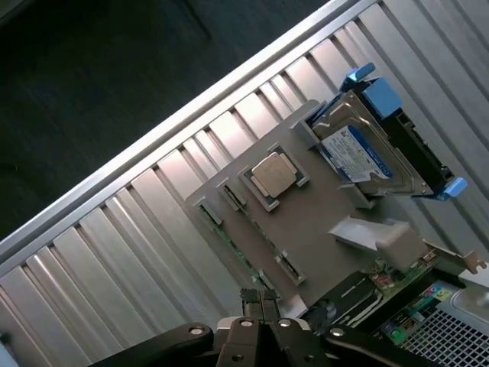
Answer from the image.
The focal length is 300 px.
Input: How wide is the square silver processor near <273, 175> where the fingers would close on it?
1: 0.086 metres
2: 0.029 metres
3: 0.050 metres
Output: 3
